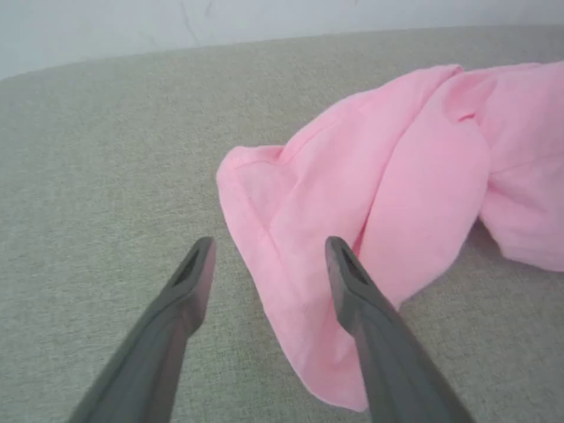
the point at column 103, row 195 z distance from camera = 8 inches.
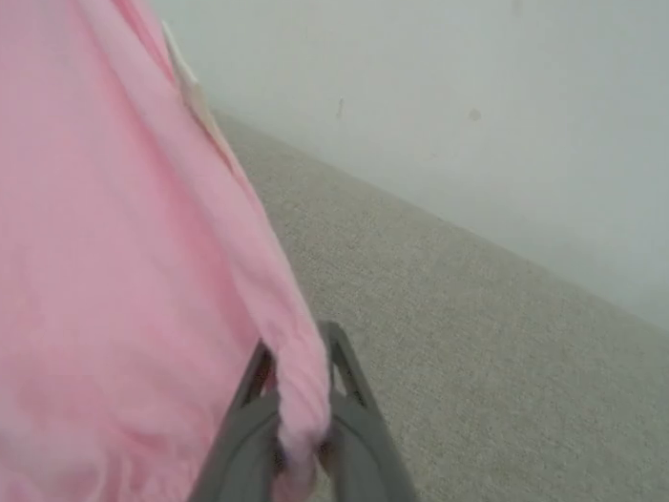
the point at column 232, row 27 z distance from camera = 20 inches.
